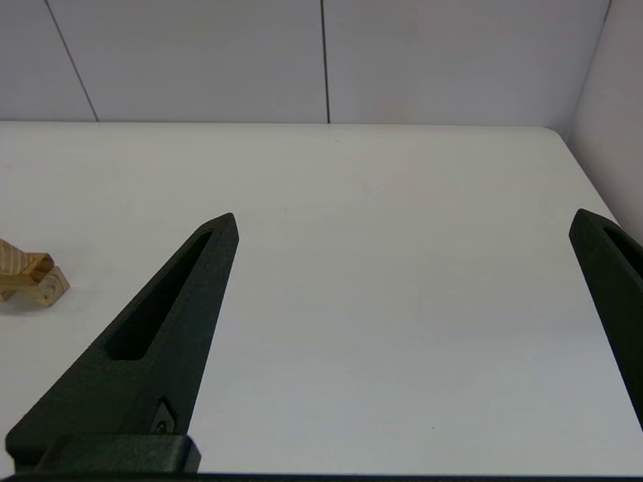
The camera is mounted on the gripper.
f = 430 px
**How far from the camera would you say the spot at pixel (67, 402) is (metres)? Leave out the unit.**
0.07

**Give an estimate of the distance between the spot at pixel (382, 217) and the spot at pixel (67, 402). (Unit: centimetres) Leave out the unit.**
43

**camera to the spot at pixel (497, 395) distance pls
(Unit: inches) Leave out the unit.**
12

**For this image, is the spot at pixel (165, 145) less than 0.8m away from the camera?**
Yes

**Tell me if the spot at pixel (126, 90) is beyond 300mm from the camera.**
Yes

